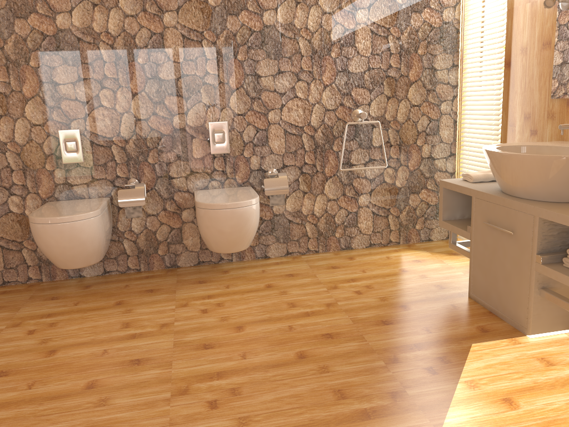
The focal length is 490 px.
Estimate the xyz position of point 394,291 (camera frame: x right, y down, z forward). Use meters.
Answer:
(0.60, 0.42, 2.68)

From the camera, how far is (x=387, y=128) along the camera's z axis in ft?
10.8

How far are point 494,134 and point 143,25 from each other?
87.0 inches

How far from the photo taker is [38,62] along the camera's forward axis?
2.82 meters

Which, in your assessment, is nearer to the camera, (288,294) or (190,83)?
(288,294)

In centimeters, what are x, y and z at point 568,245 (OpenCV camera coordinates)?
(118, 13, 204)

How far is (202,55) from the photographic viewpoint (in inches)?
117

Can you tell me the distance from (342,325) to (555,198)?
1068 millimetres

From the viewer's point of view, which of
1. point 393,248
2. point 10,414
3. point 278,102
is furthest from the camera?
point 393,248

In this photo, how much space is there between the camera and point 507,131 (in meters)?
2.91

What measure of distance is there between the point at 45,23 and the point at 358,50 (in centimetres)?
186

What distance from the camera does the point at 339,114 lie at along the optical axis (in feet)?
10.6

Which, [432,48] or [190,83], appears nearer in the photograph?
[190,83]

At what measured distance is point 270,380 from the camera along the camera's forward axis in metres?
1.88

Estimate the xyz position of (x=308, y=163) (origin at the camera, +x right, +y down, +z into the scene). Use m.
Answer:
(0.16, -0.33, 3.25)

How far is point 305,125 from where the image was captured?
3.19 metres

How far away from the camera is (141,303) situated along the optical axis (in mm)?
2688

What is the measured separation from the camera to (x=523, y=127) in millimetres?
2772

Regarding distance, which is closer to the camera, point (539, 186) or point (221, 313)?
point (539, 186)

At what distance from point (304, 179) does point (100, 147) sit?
1.29m

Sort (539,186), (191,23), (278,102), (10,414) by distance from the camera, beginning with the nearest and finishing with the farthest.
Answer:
(10,414), (539,186), (191,23), (278,102)

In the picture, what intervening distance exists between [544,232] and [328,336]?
1004mm

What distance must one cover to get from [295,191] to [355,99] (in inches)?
28.1
